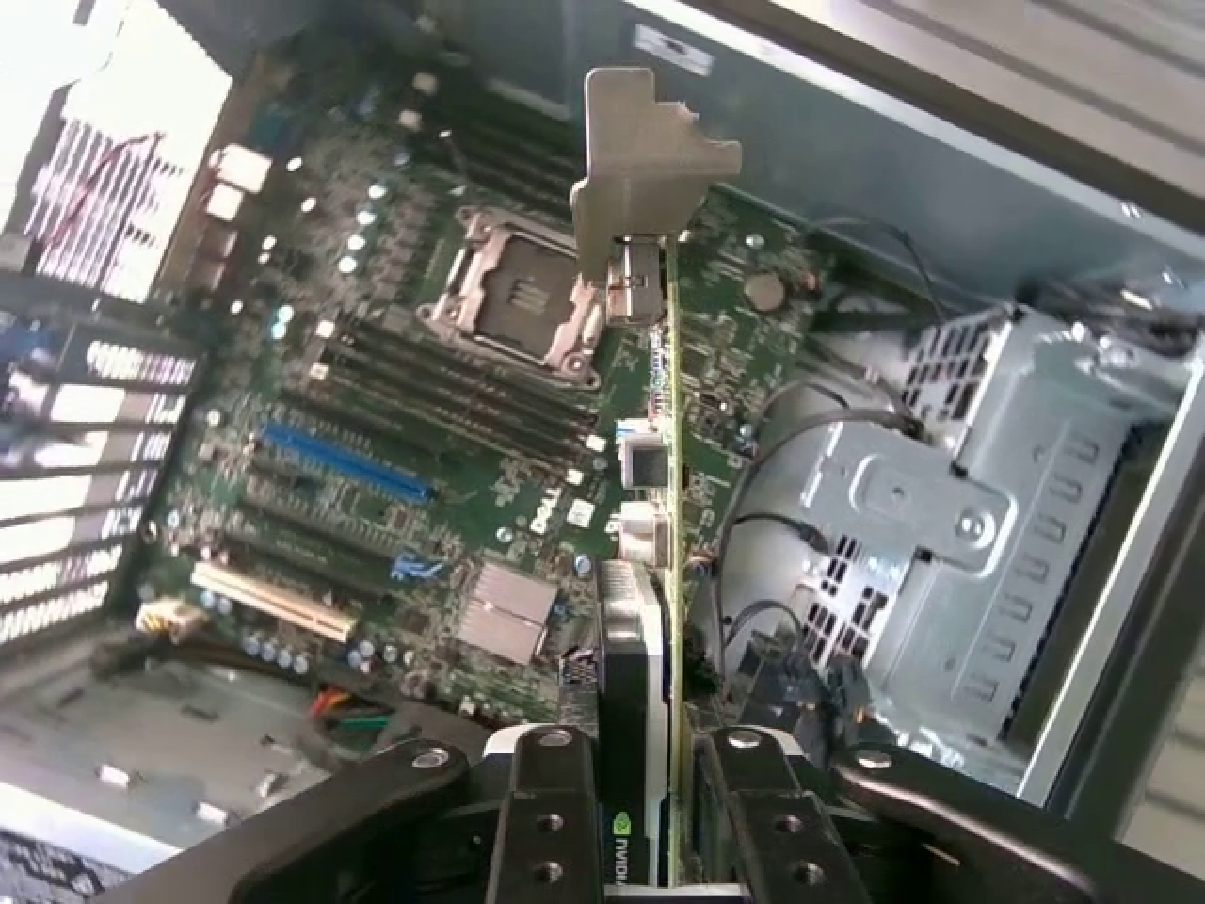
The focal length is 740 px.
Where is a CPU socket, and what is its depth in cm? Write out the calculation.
Pixel: (516, 302)
Opposite edges: (504, 359), (549, 229)
Apparent span = √((549 - 504)² + (359 - 229)²) = 138 px
Real span ≈ 7.2 cm
Depth = focal length × real span / apparent span = 740 × 7.2 / 138 = 38.6 cm
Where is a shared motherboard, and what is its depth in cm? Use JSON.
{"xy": [396, 494], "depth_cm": 39.3}
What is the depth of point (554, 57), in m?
0.328
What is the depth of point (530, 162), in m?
0.386
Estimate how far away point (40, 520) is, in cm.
30.7
